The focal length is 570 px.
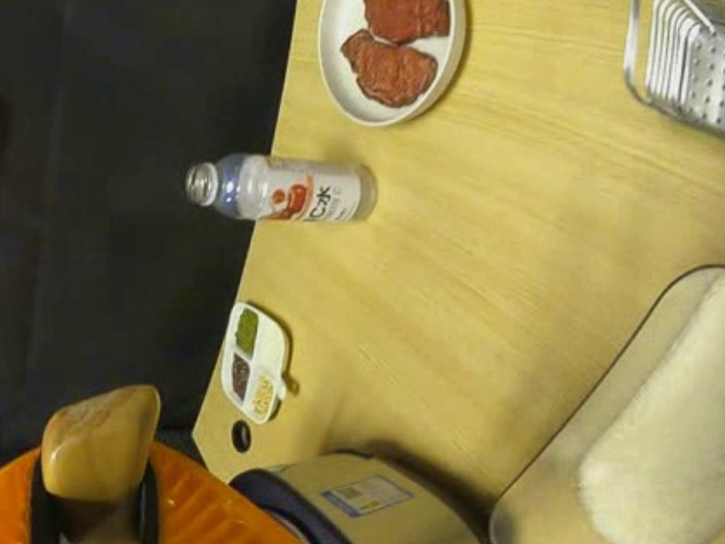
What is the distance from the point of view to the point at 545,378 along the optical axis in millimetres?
416

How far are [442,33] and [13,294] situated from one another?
2.121ft

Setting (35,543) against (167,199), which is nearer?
(35,543)

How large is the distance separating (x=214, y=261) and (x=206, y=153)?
191 millimetres

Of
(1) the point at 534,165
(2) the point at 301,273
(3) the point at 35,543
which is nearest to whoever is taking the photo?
(3) the point at 35,543

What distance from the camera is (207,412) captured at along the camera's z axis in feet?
3.128

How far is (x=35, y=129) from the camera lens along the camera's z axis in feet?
1.808

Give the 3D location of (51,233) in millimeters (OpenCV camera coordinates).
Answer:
(-399, -52, 633)

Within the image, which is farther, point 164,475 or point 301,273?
point 301,273

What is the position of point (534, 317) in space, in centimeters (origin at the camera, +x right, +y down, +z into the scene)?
(14.1, 4.2, 42.7)

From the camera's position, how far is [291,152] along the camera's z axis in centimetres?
70.5

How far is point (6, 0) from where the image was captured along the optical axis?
451mm

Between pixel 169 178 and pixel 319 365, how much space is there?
1.110ft

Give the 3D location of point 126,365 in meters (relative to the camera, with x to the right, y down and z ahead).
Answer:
(-0.366, 0.178, 0.824)

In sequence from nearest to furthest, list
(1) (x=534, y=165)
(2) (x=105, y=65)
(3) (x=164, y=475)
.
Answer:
1. (3) (x=164, y=475)
2. (1) (x=534, y=165)
3. (2) (x=105, y=65)

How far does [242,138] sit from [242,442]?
52.6cm

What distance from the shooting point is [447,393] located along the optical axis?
0.504 meters

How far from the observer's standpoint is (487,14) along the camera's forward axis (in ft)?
1.385

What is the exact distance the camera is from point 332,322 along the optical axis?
2.144ft

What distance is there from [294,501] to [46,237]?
503 mm

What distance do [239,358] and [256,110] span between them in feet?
1.348

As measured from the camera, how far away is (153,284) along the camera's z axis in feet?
2.511

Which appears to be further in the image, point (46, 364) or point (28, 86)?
point (46, 364)
